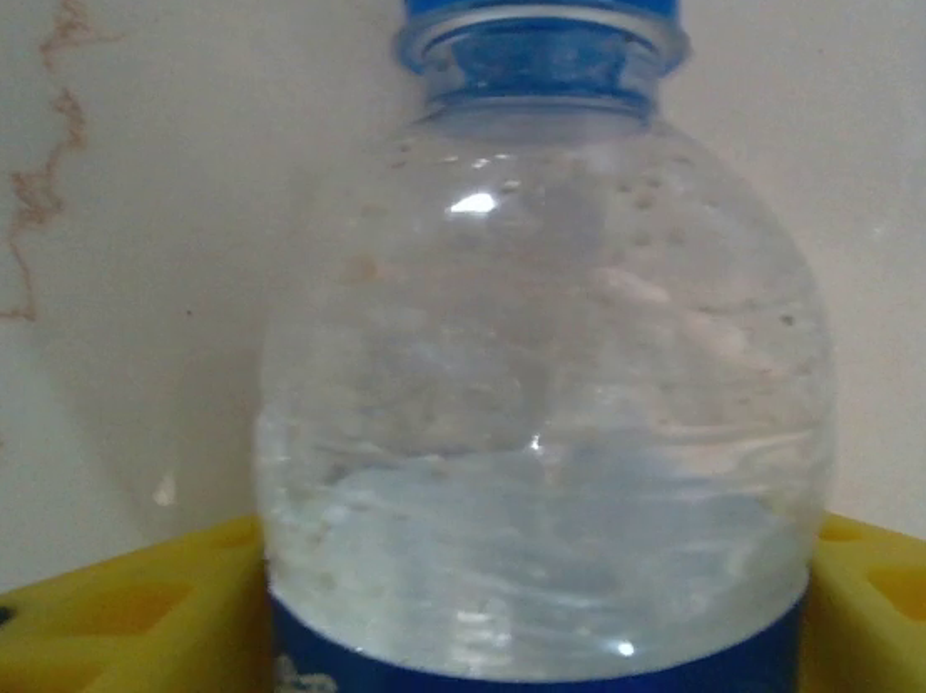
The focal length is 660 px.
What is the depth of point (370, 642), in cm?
6.0
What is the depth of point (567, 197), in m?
0.078
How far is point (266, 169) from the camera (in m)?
0.091
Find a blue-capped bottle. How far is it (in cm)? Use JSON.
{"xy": [549, 379], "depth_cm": 6.6}
